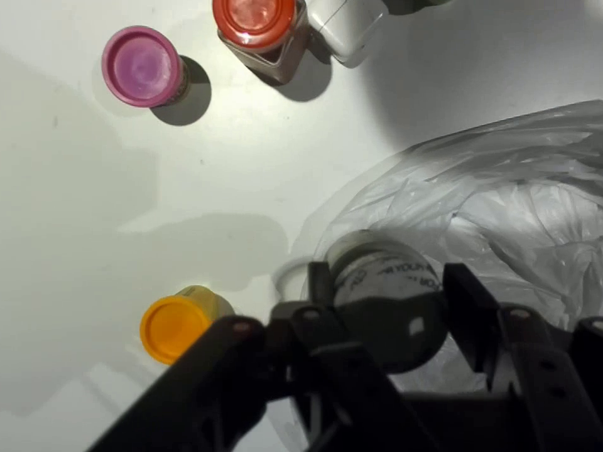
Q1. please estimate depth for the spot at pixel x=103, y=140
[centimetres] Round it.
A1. 37

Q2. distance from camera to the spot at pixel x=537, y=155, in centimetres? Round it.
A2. 31

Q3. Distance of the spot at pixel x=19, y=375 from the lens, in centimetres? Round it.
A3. 41

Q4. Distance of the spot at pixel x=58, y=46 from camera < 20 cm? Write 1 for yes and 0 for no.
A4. 0

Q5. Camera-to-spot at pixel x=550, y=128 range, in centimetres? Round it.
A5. 32

